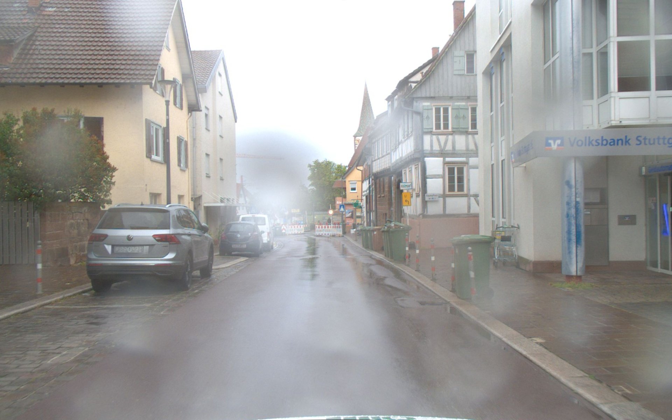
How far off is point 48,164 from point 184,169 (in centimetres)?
1467

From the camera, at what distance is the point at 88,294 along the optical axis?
1052cm

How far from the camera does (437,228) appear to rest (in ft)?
85.5

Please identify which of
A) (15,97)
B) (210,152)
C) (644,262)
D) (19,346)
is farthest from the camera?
(210,152)

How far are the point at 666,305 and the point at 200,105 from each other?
26228 mm

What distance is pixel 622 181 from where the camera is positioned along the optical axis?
13372 millimetres

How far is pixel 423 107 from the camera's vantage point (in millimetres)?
26149

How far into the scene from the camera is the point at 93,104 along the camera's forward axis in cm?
2251

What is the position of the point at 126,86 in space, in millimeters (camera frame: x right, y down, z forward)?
(-8240, -4400, 21668)

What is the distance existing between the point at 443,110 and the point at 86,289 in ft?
62.9

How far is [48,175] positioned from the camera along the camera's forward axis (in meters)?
14.0

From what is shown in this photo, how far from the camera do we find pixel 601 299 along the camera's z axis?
9.59 meters

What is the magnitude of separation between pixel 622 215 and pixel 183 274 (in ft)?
32.9

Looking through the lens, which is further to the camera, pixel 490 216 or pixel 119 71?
pixel 119 71

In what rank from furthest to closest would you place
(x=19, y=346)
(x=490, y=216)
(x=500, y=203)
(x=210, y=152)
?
(x=210, y=152) → (x=490, y=216) → (x=500, y=203) → (x=19, y=346)

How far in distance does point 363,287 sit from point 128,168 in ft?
47.6

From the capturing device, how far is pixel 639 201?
13.4m

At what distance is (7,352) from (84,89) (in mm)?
18522

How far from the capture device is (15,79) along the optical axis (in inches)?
845

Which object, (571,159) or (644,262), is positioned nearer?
(571,159)

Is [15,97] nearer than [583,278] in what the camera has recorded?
No

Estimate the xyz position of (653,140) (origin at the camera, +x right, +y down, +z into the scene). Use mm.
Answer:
(5874, -1187, 10635)

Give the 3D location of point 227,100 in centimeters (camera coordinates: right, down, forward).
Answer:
(-841, -745, 4171)
